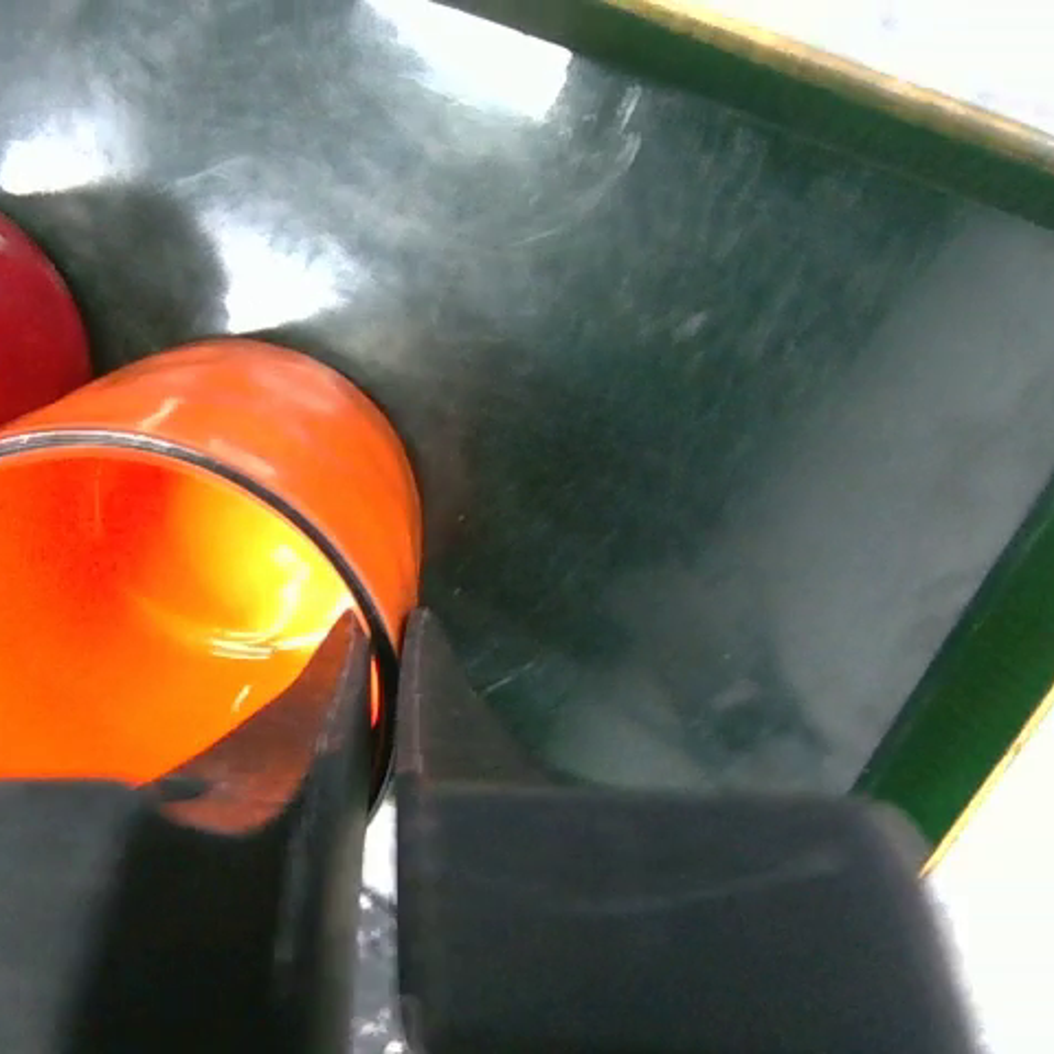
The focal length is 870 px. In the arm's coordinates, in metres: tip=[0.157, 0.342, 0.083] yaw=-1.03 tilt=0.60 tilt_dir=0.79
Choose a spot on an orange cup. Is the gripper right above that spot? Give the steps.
Orange cup: at (77, 602)
Spot straight below the gripper: (448, 522)
Error right in the picture ≈ -0.075 m
Error up in the picture ≈ -0.010 m
Picture right, in the arm's axes = (cos(yaw), sin(yaw)) = (cos(-1.03), sin(-1.03)) = (0.515, -0.857)
Picture up, in the arm's axes = (-sin(yaw), cos(yaw)) = (0.857, 0.515)
Move = error right * picture right + error up * picture up = -0.075 * (0.515, -0.857) + (-0.010) * (0.857, 0.515) = (-0.047, 0.059) m
Goal = tip + move = (0.157, 0.342) + (-0.047, 0.059) = (0.110, 0.401) m
Distance to move = sqrt((-0.047)^2 + 0.059^2) = 0.075 m
Lined up (within 0.02 m)? 0.075 >= 0.02, so no
